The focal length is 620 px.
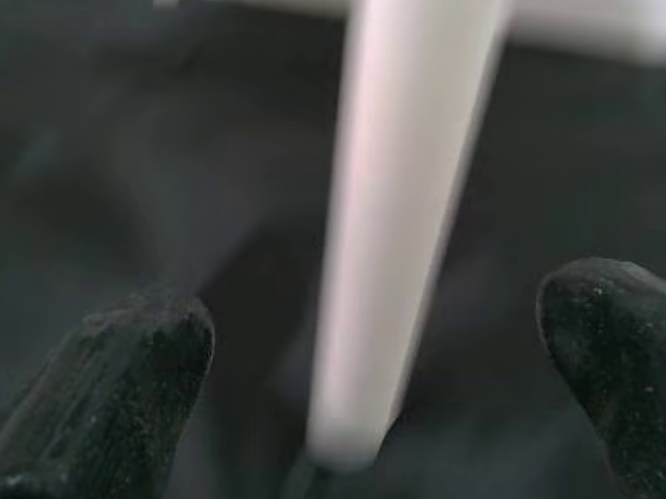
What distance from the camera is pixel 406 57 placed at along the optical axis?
0.126 m

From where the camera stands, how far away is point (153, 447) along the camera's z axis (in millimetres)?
80

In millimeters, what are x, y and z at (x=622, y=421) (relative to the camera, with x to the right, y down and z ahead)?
(37, 22, 80)

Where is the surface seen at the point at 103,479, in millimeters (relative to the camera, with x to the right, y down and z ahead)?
(-24, 24, 65)

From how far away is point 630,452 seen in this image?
0.259 feet

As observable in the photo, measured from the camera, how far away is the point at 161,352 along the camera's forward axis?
0.081 metres

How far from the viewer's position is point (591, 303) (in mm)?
87

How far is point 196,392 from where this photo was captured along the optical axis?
101 mm

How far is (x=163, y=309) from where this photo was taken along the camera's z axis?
8.8 cm

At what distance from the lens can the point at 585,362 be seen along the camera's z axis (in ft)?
0.295

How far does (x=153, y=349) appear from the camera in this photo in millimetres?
79
